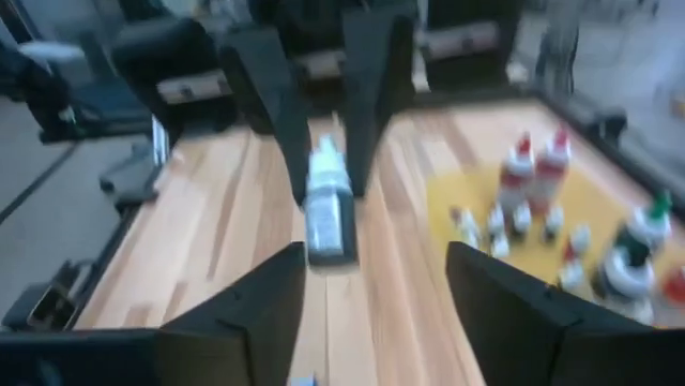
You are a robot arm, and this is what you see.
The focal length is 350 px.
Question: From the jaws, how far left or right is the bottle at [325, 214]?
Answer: 1.7cm left

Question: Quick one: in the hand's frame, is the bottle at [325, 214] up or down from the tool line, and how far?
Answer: 0.9cm up

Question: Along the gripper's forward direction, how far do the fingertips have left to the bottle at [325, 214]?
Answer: 1.0cm

